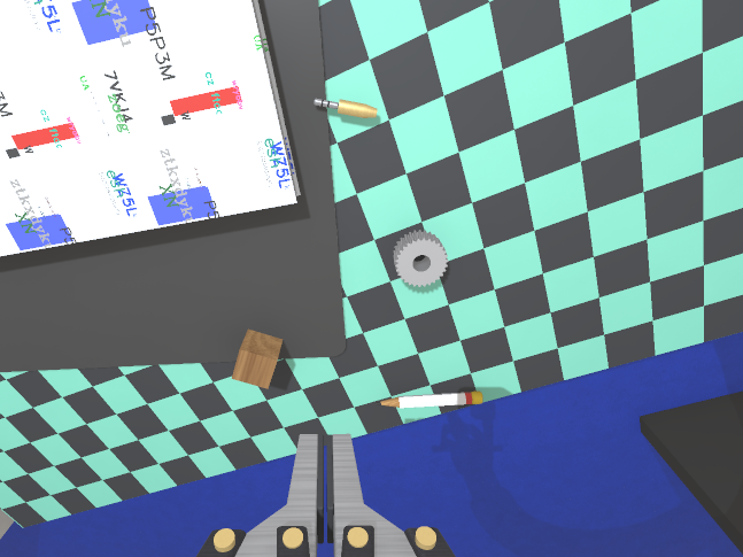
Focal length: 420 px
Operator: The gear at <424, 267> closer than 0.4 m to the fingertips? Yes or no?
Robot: yes
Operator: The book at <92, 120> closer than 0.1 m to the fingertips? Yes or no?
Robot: no
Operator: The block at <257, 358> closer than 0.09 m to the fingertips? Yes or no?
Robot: no
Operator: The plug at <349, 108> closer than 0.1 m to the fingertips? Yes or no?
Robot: no
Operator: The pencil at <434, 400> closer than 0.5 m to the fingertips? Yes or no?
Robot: yes
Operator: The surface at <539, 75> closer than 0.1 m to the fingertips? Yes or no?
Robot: no
